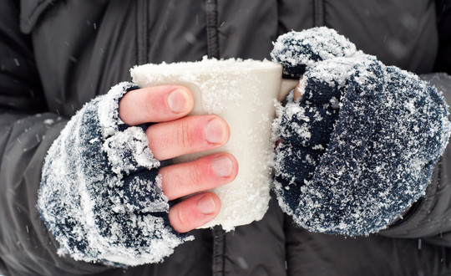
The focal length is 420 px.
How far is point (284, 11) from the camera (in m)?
0.324
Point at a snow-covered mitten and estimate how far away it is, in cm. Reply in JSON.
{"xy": [106, 190], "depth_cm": 23.5}
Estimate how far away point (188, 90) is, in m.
0.209
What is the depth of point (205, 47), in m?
0.326
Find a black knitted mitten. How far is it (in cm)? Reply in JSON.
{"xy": [354, 138], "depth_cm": 21.3}
